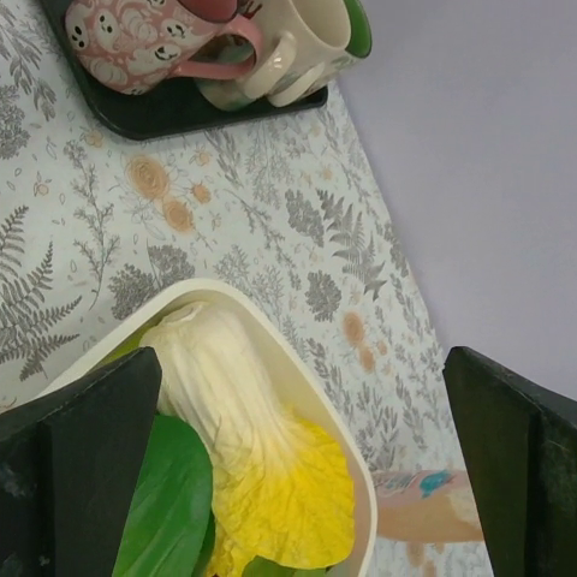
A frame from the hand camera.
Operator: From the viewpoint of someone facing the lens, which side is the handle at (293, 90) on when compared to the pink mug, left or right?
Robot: left
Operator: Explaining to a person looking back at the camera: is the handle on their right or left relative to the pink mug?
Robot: left
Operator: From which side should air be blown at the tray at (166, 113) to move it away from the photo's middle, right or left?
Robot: right
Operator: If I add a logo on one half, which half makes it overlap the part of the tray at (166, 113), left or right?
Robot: left
